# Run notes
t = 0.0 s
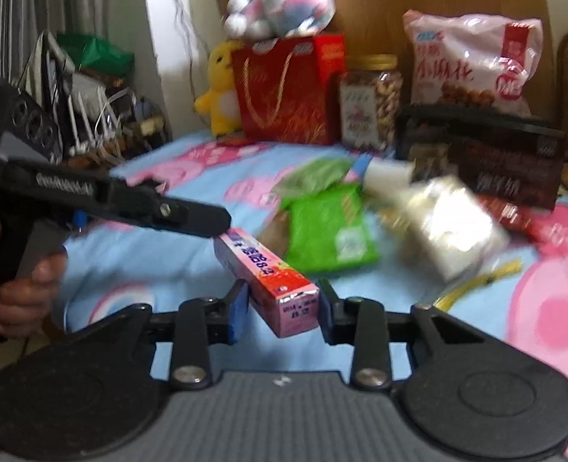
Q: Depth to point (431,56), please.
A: About 37.7 centimetres
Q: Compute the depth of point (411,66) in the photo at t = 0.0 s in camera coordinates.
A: About 44.3 centimetres
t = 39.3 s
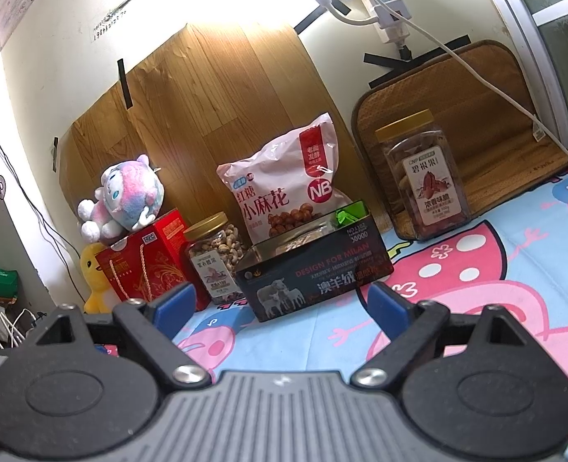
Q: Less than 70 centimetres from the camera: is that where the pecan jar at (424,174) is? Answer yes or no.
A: Yes
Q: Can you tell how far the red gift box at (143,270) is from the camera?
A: About 58.0 centimetres
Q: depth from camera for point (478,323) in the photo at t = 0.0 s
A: About 15.6 centimetres
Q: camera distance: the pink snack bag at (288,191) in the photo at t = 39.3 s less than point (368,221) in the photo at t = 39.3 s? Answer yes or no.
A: No
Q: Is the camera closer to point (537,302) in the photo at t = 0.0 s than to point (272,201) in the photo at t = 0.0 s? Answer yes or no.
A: Yes
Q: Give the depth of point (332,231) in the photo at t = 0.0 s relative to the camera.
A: About 22.6 centimetres
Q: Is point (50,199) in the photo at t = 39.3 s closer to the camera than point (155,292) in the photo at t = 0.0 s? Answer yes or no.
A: No
